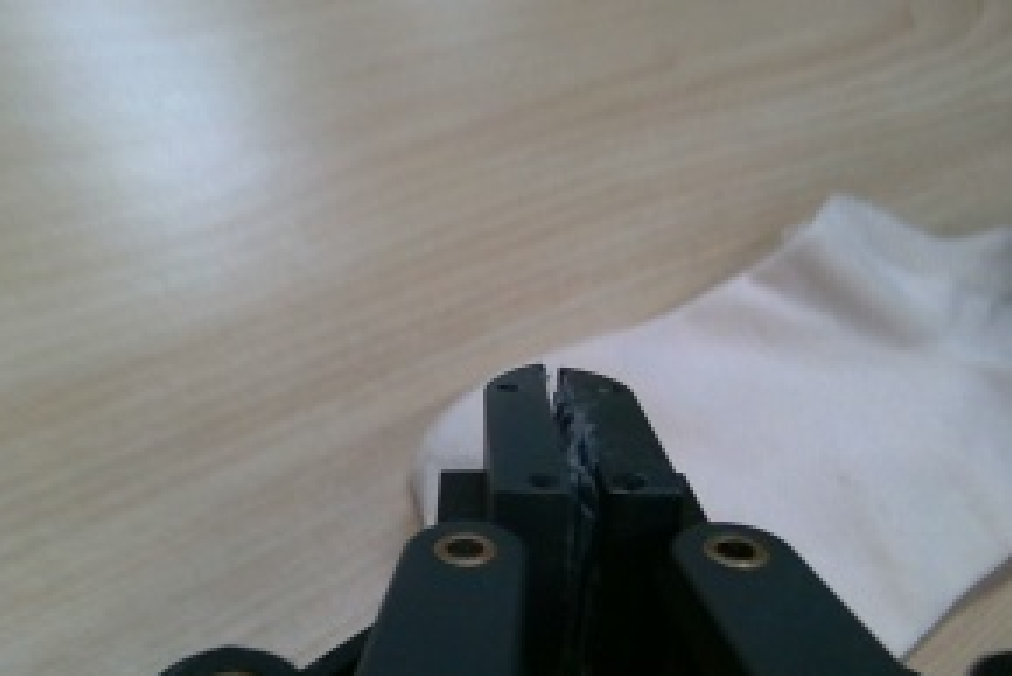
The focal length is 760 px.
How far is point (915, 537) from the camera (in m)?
0.157
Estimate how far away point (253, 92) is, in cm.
21.4
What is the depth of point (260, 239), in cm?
18.1
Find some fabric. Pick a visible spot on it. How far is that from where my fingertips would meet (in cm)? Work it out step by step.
Where the fingertips would meet: at (541, 471), depth ≈ 11.4 cm
Fabric: at (894, 418), depth ≈ 17.6 cm
Ahead = object depth − fingertip depth = 17.6 − 11.4 = 6.2 cm
Right of the fingertips ≈ 8.8 cm
Down from the fingertips ≈ -0.8 cm
Distance = √(ahead² + right² + down²) = √(6.2² + 8.8² + (-0.8)²) = 10.8 cm
